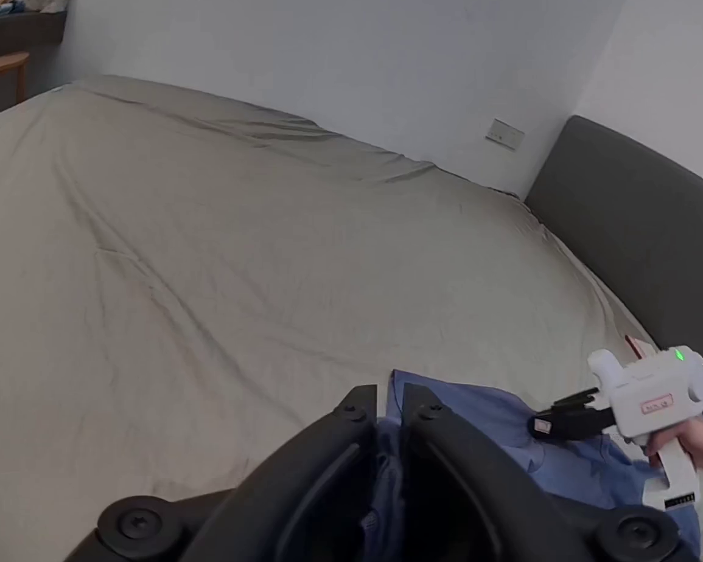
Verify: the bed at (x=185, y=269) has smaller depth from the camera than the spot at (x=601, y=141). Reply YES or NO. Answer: YES
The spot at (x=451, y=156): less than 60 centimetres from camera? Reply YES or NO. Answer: NO
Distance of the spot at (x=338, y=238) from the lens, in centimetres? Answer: ~65.5 centimetres
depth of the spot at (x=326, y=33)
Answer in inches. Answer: ~41.0 inches
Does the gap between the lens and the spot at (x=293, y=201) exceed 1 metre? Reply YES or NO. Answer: NO
